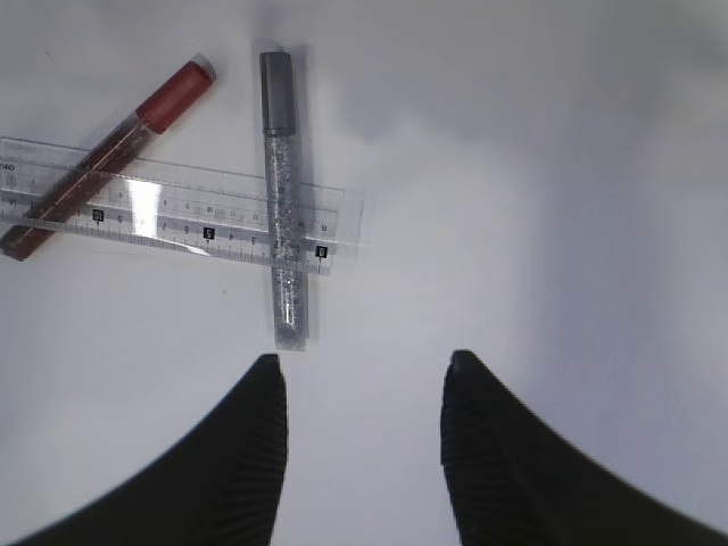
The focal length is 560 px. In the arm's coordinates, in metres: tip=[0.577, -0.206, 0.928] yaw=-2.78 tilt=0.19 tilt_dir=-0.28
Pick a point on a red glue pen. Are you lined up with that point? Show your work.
Red glue pen: at (114, 142)
Going straight down, the gripper lands at: (401, 219)
Gap right in the image ≈ -0.123 m
Gap up in the image ≈ 0.031 m
Image right, in the arm's axes = (cos(yaw), sin(yaw)) = (cos(-2.78), sin(-2.78)) = (-0.935, -0.354)
Image up, in the arm's axes = (-sin(yaw), cos(yaw)) = (0.354, -0.935)
Move = gap right × image right + gap up × image up = -0.123 × (-0.935, -0.354) + 0.031 × (0.354, -0.935) = (0.126, 0.015) m
Target = tip + move = (0.577, -0.206) + (0.126, 0.015) = (0.703, -0.191) m
Distance to move = √(0.126² + 0.015²) = 0.127 m
Lined up (within 0.02 m)? 0.127 ≥ 0.02, so no
